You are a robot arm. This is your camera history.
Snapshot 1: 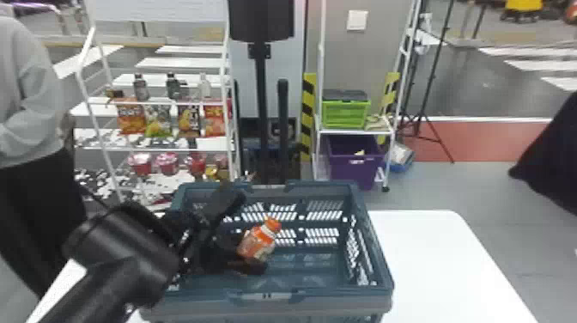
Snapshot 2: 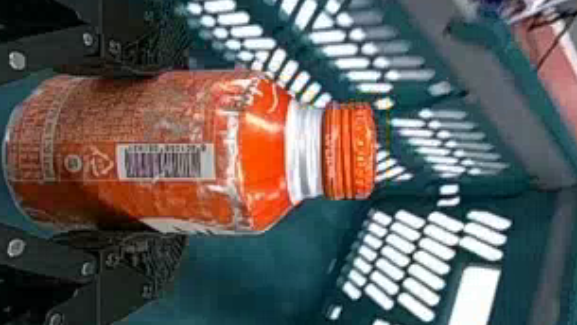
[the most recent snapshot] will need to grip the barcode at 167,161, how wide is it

roughly 13 millimetres

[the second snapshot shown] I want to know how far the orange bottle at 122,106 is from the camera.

roughly 153 millimetres

